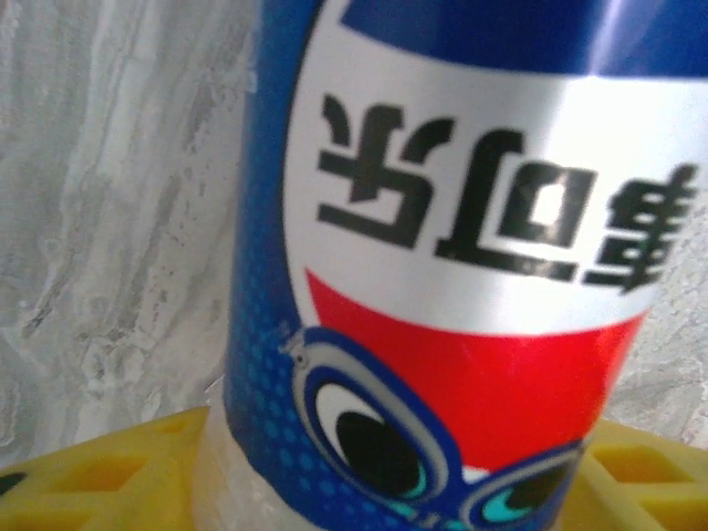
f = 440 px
farther object (the surface at column 341, row 224 | the surface at column 31, row 388) ... surface at column 31, row 388
more remote of the surface at column 686, row 319 and the surface at column 684, row 477 ... surface at column 686, row 319
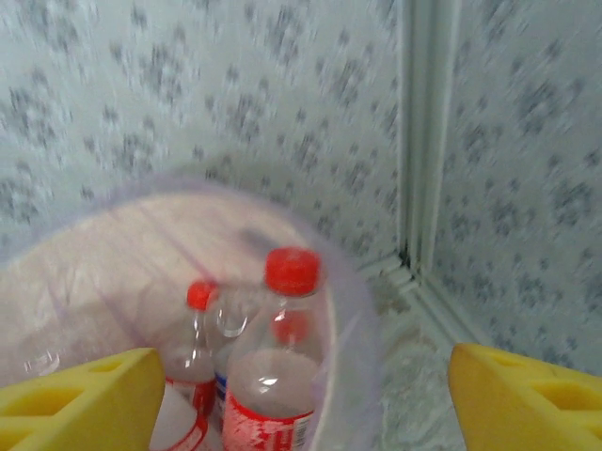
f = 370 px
farther object (the surface at column 533, row 285 | the surface at column 110, row 263) ... surface at column 533, row 285
more remote of the surface at column 125, row 336 and the surface at column 388, row 376 ... surface at column 388, row 376
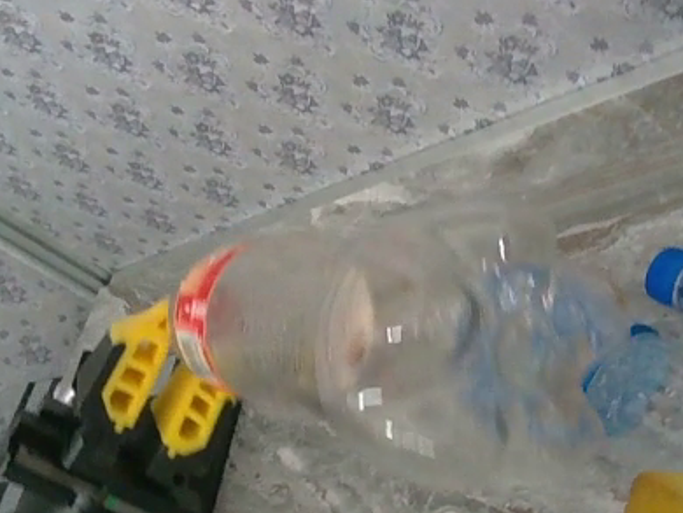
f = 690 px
farther object (the surface at column 468, row 512 | the surface at column 242, row 193) ... surface at column 242, row 193
more remote of the surface at column 158, row 86 and the surface at column 613, row 128 ... surface at column 158, row 86
